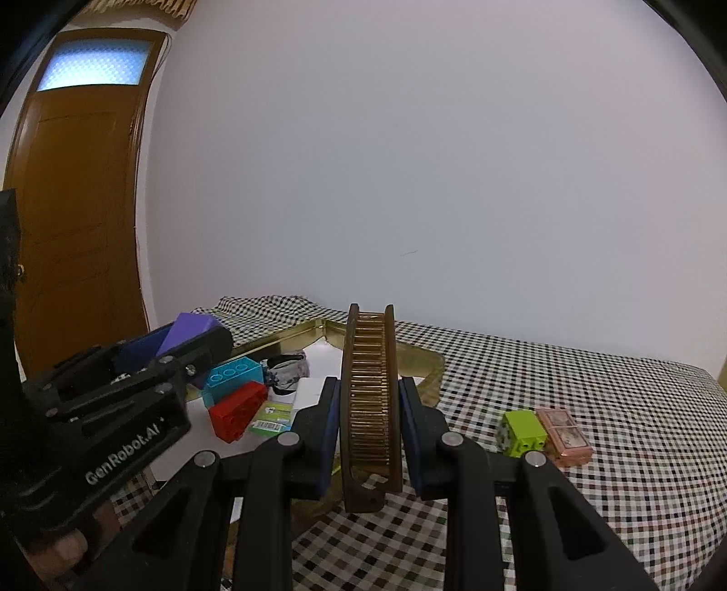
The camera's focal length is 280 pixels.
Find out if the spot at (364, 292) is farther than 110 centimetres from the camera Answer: No
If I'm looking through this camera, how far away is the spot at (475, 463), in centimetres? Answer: The spot at (475, 463) sits about 6.2 centimetres away.
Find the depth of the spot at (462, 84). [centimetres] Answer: Roughly 38.3 centimetres.
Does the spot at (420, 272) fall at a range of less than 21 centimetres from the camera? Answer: No
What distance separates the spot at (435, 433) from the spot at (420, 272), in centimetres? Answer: Approximately 45.3 centimetres.
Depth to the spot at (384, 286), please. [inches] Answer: The depth is 22.0 inches.
